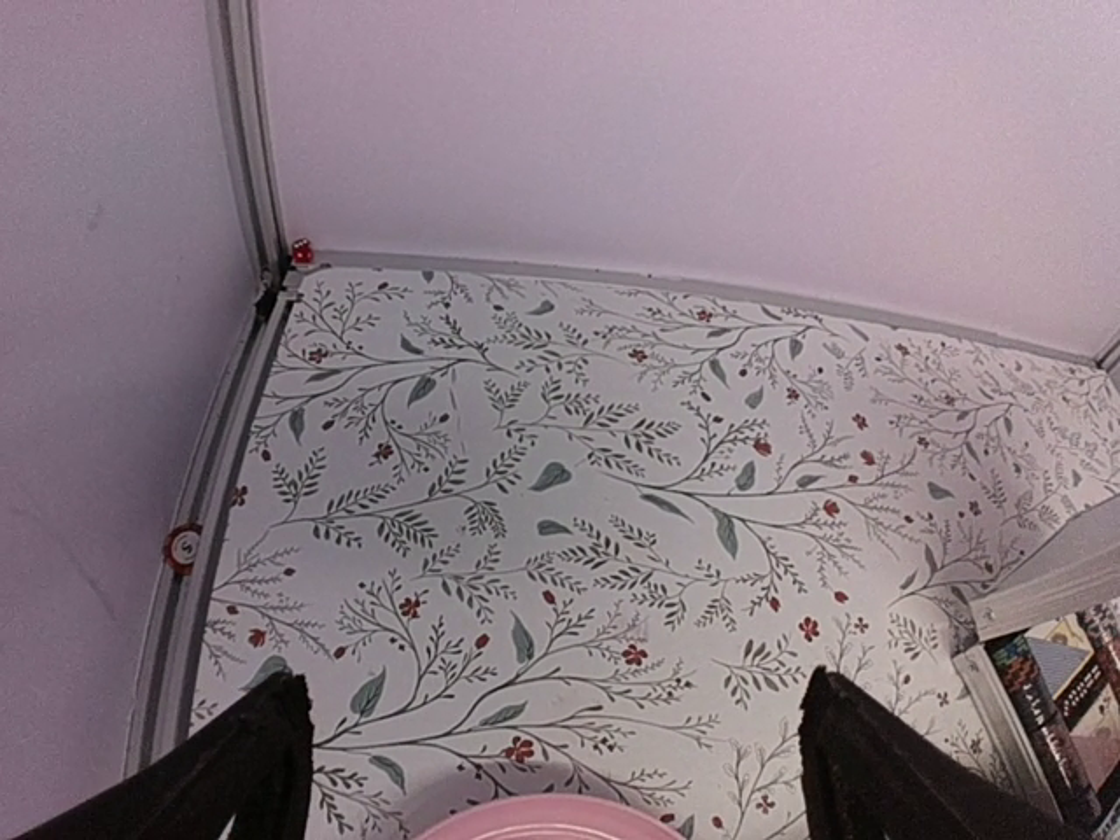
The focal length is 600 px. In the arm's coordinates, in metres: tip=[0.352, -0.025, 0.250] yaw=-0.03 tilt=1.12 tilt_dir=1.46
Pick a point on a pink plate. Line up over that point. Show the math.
Pink plate: at (550, 814)
Where the gripper would land: (485, 779)
Gap right in the image ≈ 0.033 m
Gap up in the image ≈ -0.019 m
Image right, in the arm's axes = (cos(yaw), sin(yaw)) = (cos(-0.03), sin(-0.03)) = (1.000, -0.030)
Image up, in the arm's axes = (-sin(yaw), cos(yaw)) = (0.030, 1.000)
Move = gap right × image right + gap up × image up = 0.033 × (1.000, -0.030) + (-0.019) × (0.030, 1.000) = (0.032, -0.020) m
New position = tip + move = (0.352, -0.025) + (0.032, -0.020) = (0.384, -0.045) m
Length of the move = √(0.032² + (-0.020)²) = 0.038 m
Lined up before the move (within 0.02 m)? 0.038 ≥ 0.02, so no
